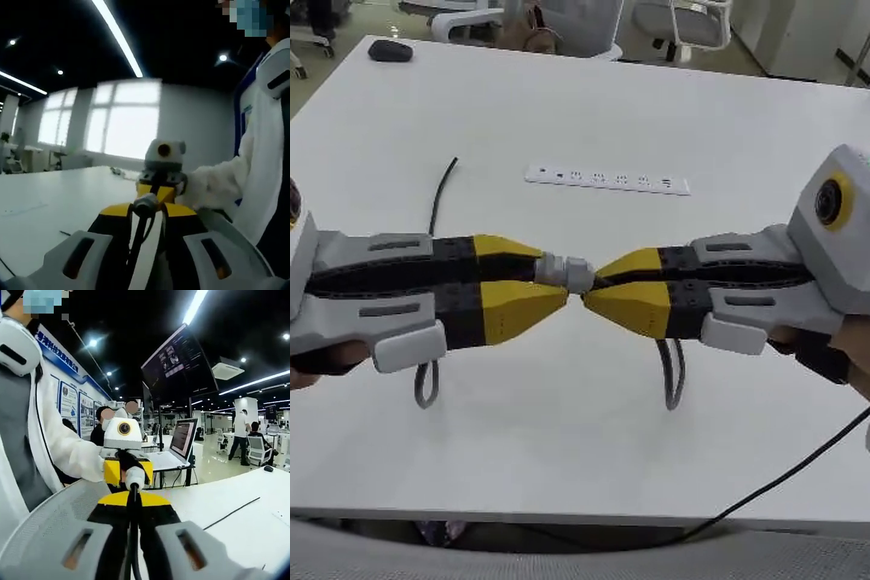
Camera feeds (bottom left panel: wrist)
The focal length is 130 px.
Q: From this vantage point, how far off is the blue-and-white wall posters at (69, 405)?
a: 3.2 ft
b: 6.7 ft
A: b
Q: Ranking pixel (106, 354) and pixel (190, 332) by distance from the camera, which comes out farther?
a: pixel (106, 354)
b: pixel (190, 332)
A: a
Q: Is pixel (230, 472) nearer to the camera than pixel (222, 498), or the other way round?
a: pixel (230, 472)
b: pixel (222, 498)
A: b
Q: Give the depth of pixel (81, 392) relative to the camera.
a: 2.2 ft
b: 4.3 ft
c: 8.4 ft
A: c
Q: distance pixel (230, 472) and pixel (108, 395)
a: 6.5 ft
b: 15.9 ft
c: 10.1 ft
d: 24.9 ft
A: b
